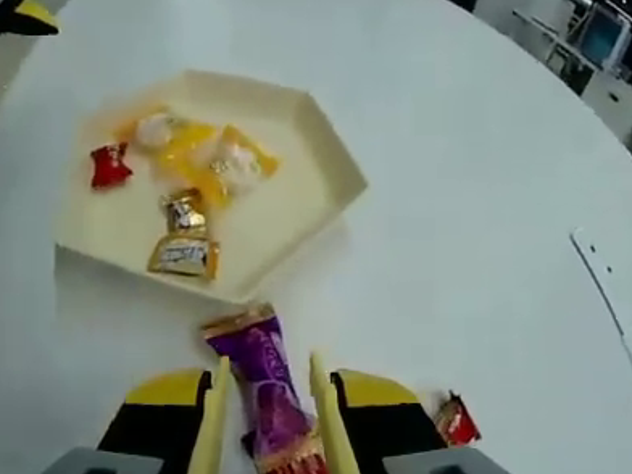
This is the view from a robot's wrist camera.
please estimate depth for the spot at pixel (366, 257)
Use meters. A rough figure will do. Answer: 0.23 meters from the camera.
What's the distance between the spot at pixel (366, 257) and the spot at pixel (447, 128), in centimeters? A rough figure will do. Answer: Looks like 22 centimeters.
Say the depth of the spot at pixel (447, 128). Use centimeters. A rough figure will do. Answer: It's 35 centimeters away.
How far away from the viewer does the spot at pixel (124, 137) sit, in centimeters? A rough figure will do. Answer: I'd say 23 centimeters.
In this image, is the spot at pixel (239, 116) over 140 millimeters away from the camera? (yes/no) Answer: Yes.
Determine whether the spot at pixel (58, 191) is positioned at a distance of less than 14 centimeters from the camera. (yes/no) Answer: No.
